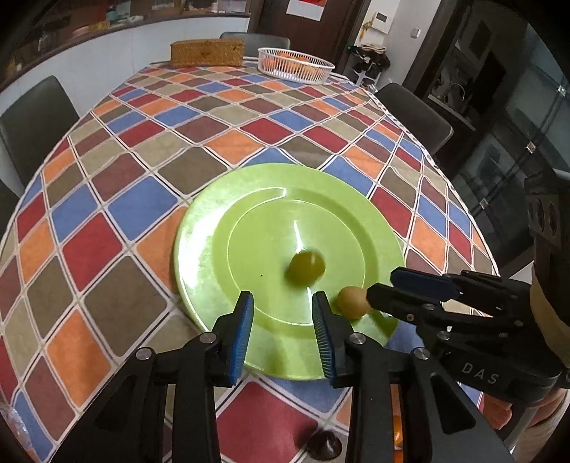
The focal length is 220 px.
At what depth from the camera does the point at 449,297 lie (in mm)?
124

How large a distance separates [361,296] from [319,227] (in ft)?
0.290

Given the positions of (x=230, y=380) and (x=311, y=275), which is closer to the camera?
(x=230, y=380)

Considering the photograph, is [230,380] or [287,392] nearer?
[230,380]

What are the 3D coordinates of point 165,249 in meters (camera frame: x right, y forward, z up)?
(-0.108, 0.180, -0.007)

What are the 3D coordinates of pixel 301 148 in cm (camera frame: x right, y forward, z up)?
(2.9, 31.1, 14.1)

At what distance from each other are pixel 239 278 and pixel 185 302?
51 mm

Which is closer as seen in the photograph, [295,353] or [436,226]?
[295,353]

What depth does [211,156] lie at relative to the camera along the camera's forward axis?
0.853 ft

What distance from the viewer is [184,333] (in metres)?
0.147

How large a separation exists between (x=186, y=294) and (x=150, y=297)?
42 millimetres

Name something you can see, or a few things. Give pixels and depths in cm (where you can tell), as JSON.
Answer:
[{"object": "lime green plate", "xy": [214, 249], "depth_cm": 17.9}, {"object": "small green fruit", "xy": [305, 267], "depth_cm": 17.7}, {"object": "white slatted basket", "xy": [295, 65], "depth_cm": 49.2}, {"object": "tan round fruit", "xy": [352, 301], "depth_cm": 16.6}, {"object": "woven box", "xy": [207, 52]}]

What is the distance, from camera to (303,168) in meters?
0.250

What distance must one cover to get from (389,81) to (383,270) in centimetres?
203.7

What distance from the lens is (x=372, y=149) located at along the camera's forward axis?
37.3 cm

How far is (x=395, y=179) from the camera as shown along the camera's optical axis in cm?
33.4

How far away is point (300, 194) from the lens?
0.239 meters

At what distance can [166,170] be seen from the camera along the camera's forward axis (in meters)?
0.232
